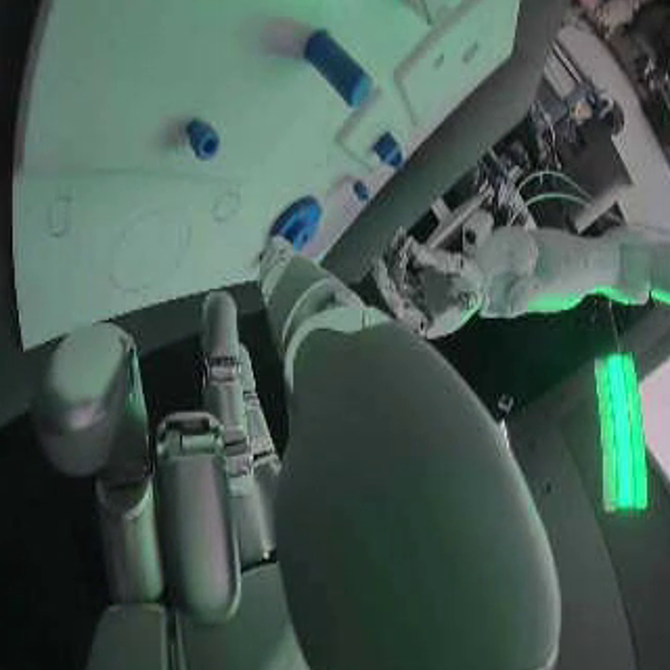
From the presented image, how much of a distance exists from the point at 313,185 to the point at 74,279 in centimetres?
21.1

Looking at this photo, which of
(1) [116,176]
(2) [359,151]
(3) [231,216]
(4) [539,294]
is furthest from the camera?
(4) [539,294]

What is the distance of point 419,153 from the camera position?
380 millimetres

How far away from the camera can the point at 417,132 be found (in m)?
0.31

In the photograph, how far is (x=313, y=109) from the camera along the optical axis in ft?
0.59

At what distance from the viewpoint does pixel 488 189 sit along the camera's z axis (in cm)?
149.0

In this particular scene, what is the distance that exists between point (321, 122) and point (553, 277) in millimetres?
361

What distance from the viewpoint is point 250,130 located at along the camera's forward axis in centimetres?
15.5

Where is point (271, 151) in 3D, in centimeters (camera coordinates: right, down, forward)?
(-4.3, -10.5, 18.5)

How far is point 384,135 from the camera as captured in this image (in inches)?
10.32

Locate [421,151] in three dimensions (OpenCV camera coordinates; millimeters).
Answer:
(126, -216, 379)

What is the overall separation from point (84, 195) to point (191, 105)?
0.208 ft

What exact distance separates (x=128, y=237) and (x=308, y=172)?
0.512ft

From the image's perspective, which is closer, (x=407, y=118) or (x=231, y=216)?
(x=231, y=216)

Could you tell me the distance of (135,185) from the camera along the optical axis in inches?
4.87

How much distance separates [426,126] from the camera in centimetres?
30.9

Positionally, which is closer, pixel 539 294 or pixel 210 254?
pixel 210 254
